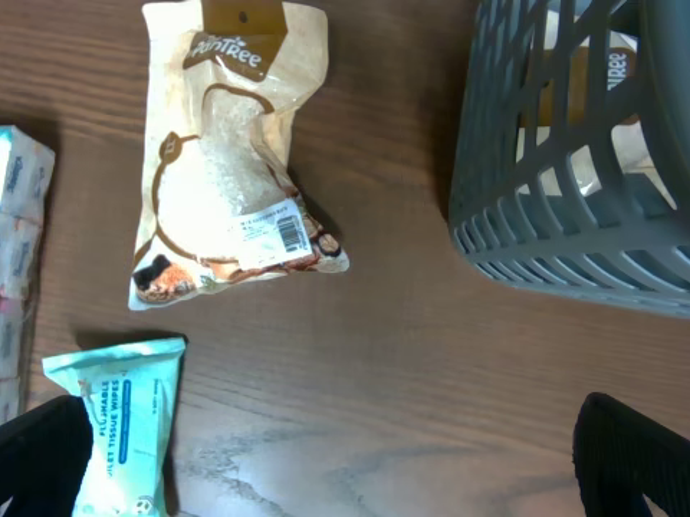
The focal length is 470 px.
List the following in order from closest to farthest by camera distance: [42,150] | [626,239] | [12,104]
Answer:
[626,239] < [42,150] < [12,104]

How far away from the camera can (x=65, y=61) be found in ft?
1.115

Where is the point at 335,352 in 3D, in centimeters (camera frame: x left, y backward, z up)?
(0.7, -34.1, -6.8)

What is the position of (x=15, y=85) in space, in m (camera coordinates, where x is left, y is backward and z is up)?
(0.250, -0.333, 0.132)

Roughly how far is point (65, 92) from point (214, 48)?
5.04 inches

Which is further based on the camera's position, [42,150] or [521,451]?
[521,451]

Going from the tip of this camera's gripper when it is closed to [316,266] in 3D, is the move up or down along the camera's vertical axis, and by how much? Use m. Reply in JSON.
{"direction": "up", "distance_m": 0.028}

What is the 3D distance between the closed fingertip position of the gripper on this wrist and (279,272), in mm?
230

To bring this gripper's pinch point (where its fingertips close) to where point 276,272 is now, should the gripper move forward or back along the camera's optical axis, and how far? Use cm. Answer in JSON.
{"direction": "forward", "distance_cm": 22.5}

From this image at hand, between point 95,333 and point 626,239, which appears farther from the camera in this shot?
point 95,333

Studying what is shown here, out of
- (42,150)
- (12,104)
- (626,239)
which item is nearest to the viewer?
(626,239)

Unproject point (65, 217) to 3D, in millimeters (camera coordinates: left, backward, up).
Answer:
(206, -327, 30)

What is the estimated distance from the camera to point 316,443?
13.08 inches

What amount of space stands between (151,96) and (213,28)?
0.227 feet

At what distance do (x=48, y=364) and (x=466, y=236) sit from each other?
27.9 centimetres

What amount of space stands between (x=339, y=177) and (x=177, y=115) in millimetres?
127

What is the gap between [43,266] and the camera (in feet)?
1.056

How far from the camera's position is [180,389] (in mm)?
325

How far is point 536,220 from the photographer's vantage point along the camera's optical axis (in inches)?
7.46

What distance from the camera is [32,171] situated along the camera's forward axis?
11.73 inches

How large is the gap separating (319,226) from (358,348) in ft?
0.309

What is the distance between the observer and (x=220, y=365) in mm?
330

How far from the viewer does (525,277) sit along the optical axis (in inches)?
9.91

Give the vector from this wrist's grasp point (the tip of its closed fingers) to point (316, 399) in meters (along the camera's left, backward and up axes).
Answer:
(0.013, -0.241, -0.068)

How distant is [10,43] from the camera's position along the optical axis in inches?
13.24

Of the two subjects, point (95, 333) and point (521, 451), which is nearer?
point (95, 333)

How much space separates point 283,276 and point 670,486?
29.3cm
